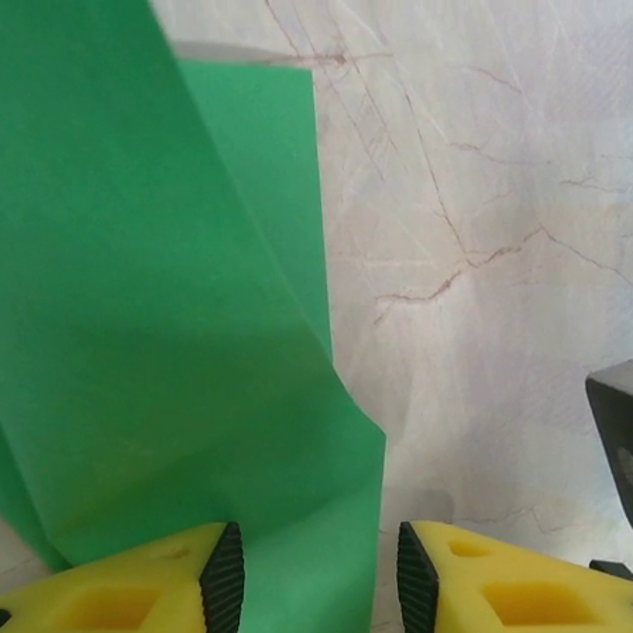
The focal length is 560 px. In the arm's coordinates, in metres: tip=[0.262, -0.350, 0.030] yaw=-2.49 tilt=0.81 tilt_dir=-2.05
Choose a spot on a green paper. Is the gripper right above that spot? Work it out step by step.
Green paper: pixel (131, 282)
Going straight down, the gripper lands at: (281, 529)
Offset right in the picture ≈ -0.025 m
Offset up in the picture ≈ 0.046 m
Picture right, in the arm's axes = (cos(yaw), sin(yaw)) = (cos(-2.49), sin(-2.49)) = (-0.795, -0.606)
Picture up, in the arm's axes = (-sin(yaw), cos(yaw)) = (0.606, -0.795)
Move = offset right × picture right + offset up × picture up = -0.025 × (-0.795, -0.606) + 0.046 × (0.606, -0.795) = (0.048, -0.021) m
Goal = tip + move = (0.262, -0.350) + (0.048, -0.021) = (0.310, -0.371) m
Distance to move = √(0.048² + (-0.021)²) = 0.052 m
Lined up (within 0.02 m)? 0.052 ≥ 0.02, so no
